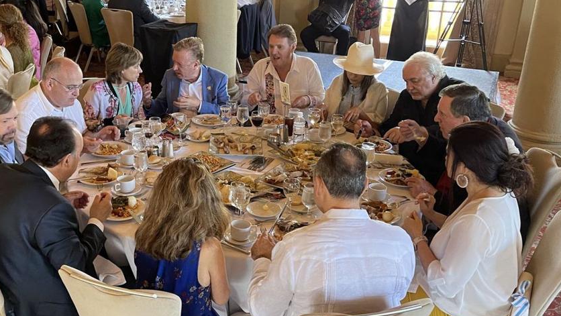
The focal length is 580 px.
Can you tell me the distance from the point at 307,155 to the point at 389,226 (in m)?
1.25

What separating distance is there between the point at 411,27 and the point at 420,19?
0.17 metres

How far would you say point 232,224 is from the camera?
2288 mm

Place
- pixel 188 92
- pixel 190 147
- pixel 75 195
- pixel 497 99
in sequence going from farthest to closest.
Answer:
pixel 497 99 → pixel 188 92 → pixel 190 147 → pixel 75 195

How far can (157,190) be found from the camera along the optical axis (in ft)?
6.50

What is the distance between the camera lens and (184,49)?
3.84 m

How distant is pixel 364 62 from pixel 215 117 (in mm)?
1038

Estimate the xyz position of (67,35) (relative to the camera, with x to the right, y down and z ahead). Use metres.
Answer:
(-3.32, -1.90, 8.82)

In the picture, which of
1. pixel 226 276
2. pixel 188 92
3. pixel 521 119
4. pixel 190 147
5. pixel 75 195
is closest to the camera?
pixel 226 276

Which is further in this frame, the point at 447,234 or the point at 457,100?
the point at 457,100

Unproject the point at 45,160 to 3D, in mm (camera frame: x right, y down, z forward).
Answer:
(-882, 10, 2124)

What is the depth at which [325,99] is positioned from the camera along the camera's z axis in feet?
13.7

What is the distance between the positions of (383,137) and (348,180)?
1.82 m

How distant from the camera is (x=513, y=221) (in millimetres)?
2128

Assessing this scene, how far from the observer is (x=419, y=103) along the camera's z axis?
3640 mm

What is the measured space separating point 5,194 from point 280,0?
8480 millimetres

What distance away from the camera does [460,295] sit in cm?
216

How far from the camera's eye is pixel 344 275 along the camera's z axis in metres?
1.80

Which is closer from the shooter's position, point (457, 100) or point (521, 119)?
point (457, 100)

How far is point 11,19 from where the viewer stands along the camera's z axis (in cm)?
435

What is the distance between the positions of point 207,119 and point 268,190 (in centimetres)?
115

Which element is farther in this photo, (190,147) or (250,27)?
(250,27)

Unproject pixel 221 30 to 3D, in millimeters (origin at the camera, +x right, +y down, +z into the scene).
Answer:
(-522, -1131, 5119)
